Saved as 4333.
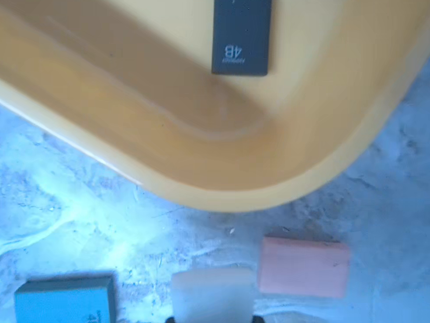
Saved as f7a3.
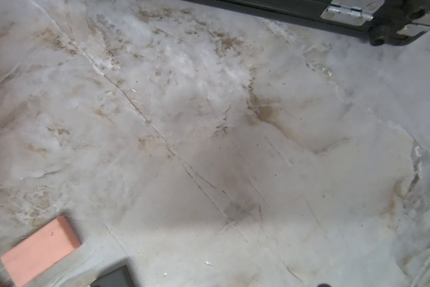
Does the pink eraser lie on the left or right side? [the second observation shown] Left
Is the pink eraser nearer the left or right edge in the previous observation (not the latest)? Right
